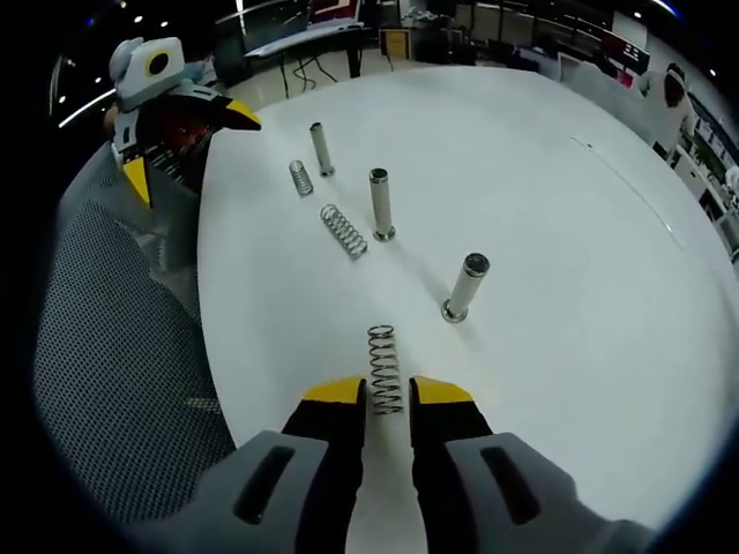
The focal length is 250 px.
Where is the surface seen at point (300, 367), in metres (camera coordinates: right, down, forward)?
(-0.048, 0.059, 0.140)

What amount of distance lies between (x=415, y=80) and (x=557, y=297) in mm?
532

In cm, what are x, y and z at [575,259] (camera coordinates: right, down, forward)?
(16.7, -1.3, 15.8)

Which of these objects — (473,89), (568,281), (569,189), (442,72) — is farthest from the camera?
(442,72)

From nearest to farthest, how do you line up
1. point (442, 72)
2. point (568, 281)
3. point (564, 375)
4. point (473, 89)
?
1. point (564, 375)
2. point (568, 281)
3. point (473, 89)
4. point (442, 72)

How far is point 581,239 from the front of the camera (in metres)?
0.17

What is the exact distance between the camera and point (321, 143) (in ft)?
0.67

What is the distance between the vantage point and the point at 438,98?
0.34 metres

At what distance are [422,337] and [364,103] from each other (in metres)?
0.39

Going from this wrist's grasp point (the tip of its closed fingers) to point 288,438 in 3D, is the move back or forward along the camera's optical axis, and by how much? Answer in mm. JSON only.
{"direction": "back", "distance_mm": 66}

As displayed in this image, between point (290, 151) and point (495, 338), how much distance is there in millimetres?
310

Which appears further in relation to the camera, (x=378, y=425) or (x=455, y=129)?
(x=455, y=129)

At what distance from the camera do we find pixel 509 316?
14.2 cm

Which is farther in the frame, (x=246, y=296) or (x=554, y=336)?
(x=246, y=296)

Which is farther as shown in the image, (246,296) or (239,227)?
(239,227)

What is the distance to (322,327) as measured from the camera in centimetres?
15.3

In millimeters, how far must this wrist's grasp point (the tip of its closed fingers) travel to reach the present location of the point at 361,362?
21

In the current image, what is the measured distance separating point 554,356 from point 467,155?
22.1 cm

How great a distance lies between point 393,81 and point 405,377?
1.857 ft

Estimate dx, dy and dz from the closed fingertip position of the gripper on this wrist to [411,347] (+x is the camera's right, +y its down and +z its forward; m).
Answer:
(0.016, -0.018, 0.015)

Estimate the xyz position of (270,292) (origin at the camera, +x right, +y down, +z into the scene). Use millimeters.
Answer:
(-80, 14, 170)

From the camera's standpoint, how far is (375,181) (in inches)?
5.43

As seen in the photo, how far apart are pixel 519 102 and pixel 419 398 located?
22.06 inches

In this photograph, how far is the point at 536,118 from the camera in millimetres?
311

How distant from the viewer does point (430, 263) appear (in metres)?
0.17

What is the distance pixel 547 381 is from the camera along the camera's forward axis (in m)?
0.12

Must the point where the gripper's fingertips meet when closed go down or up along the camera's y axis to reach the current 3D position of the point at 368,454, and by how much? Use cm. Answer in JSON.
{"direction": "down", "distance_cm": 3.8}
